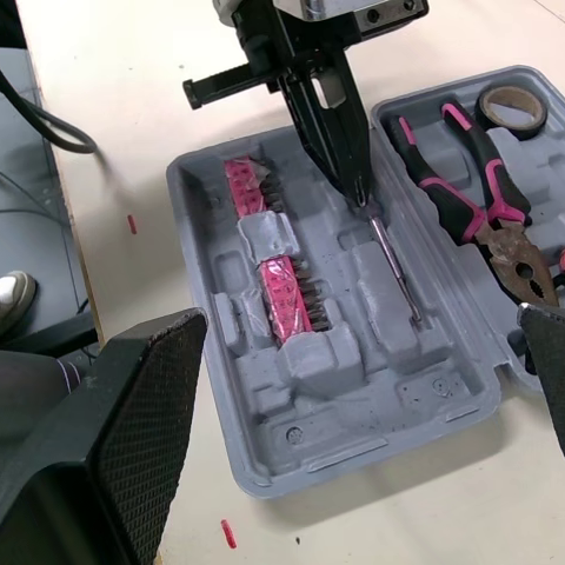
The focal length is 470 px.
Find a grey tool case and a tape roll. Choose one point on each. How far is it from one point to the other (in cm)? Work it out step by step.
Grey tool case: at (325, 405), depth ≈ 21.2 cm
Tape roll: at (503, 102), depth ≈ 30.1 cm
Difference in the image plane ≈ 21.0 cm
Depth difference = 30.1 − 21.2 = 8.9 cm
Distance = √(difference in the image plane² + depth difference²) = √(21.0² + 8.9²) = 22.8 cm
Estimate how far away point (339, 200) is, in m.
0.27
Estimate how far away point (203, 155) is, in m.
0.28
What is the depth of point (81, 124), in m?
0.34
